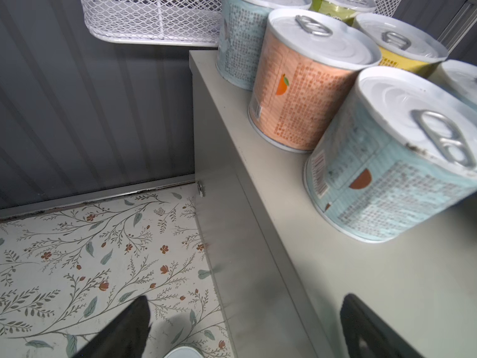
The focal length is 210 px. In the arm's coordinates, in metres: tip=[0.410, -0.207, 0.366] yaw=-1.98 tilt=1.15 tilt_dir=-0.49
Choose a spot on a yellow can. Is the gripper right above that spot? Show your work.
Yellow can: pixel (411, 51)
Where the gripper would land: (211, 353)
Offset right in the image ≈ 0.117 m
Offset up in the image ≈ 0.149 m
Image right, in the arm's axes = (cos(yaw), sin(yaw)) = (cos(-1.98), sin(-1.98)) = (-0.398, -0.917)
Image up, in the arm's axes = (-sin(yaw), cos(yaw)) = (0.917, -0.398)
Move = offset right × image right + offset up × image up = 0.117 × (-0.398, -0.917) + 0.149 × (0.917, -0.398) = (0.090, -0.167) m
New position = tip + move = (0.410, -0.207) + (0.090, -0.167) = (0.500, -0.374) m
Length of the move = √(0.090² + (-0.167)²) = 0.190 m
Lined up (within 0.02 m)? 0.190 ≥ 0.02, so no
